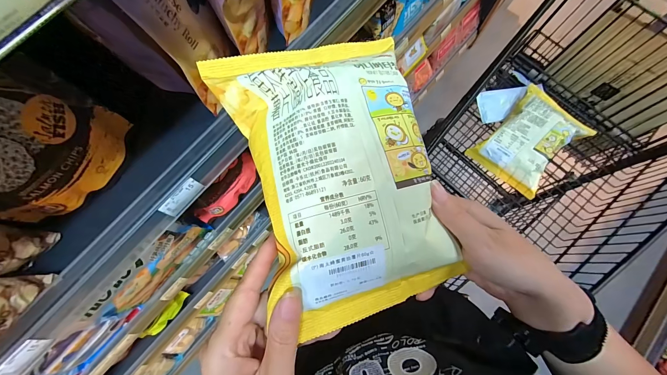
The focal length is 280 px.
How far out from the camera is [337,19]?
481 mm

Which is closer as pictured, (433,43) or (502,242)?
(502,242)

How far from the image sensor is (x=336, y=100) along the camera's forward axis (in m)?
0.200

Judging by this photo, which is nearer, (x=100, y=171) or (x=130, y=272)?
(x=100, y=171)

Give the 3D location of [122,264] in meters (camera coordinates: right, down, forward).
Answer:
(-0.327, 0.120, 0.439)

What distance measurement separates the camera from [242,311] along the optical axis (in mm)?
184

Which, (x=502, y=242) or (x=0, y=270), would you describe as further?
(x=0, y=270)

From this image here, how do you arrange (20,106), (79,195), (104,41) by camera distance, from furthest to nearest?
(79,195)
(104,41)
(20,106)

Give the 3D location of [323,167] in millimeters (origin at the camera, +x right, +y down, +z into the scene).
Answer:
(-7, -13, 189)

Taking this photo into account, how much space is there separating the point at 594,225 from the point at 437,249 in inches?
25.31

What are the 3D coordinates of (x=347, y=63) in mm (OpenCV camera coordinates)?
(11, -101, 228)

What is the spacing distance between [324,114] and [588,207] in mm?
780

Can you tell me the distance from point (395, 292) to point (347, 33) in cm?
46.7

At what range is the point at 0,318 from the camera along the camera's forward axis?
32.9 centimetres

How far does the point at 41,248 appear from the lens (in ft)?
1.285

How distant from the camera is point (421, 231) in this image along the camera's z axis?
0.200 meters

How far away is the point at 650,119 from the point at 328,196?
88.4 cm

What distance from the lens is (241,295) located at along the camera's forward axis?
0.609ft

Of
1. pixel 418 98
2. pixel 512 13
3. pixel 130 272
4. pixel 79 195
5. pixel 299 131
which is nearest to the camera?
pixel 299 131

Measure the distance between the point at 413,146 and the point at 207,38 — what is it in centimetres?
31.0

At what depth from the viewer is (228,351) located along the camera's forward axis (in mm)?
172

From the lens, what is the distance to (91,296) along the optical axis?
0.425 m

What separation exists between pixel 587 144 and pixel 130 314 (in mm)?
1209
